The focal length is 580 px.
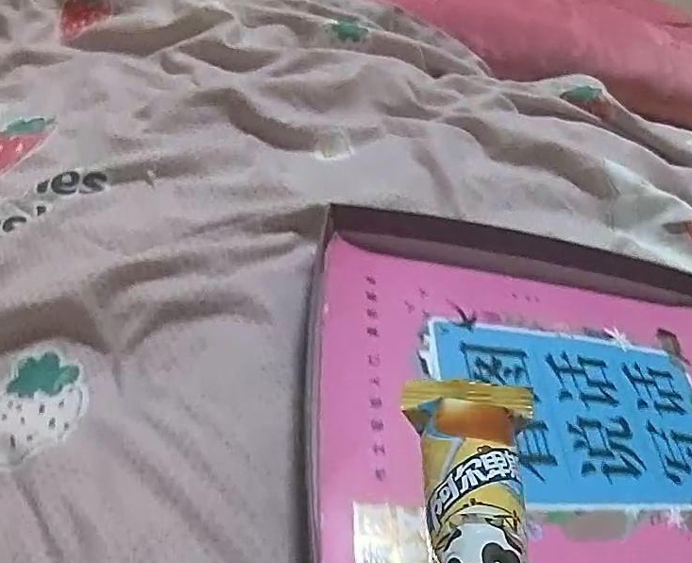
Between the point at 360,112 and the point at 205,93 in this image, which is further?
the point at 360,112

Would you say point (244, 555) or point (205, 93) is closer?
point (244, 555)

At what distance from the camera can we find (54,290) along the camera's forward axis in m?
0.267

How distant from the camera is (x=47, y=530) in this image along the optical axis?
0.187 meters

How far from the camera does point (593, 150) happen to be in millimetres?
468

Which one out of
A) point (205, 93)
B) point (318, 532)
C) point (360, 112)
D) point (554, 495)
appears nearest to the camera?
point (318, 532)

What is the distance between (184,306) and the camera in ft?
0.935

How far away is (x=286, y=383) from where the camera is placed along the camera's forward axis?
26.1 centimetres

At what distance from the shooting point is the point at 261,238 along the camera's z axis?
0.334 meters

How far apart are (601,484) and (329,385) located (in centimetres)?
13.5

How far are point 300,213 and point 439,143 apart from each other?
0.152m

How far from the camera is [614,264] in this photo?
35.2 centimetres

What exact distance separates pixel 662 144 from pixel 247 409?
0.514m

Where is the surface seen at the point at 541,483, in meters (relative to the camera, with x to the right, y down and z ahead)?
(0.086, 0.088, 0.236)

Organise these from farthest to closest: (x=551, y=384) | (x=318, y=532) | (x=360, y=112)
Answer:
(x=360, y=112), (x=551, y=384), (x=318, y=532)

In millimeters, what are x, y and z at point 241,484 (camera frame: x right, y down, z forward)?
(-43, 76, 215)

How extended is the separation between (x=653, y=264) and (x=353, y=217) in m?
0.199

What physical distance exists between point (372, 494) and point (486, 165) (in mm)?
306

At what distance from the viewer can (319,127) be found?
0.437 metres

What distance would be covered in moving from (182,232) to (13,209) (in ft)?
0.364

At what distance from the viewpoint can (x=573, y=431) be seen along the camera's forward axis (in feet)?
0.859

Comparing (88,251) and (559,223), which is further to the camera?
(559,223)

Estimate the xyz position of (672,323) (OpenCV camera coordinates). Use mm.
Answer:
(217, 20, 348)
